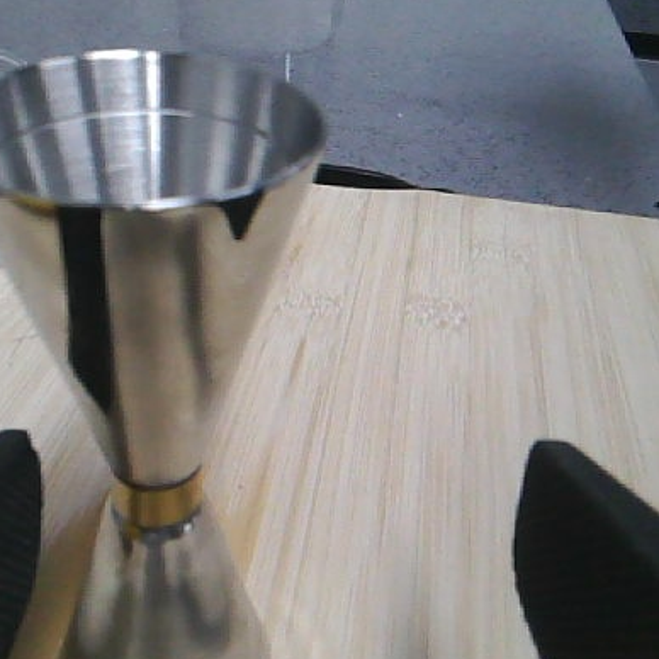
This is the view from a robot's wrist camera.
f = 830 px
Operator: Hit the steel jigger seen at [136, 179] from its right side, as seen in the image: would it move toward the picture's middle?
Robot: No
Operator: Is the steel jigger seen at [136, 179] closer to the image's right edge than to its left edge?
Robot: No
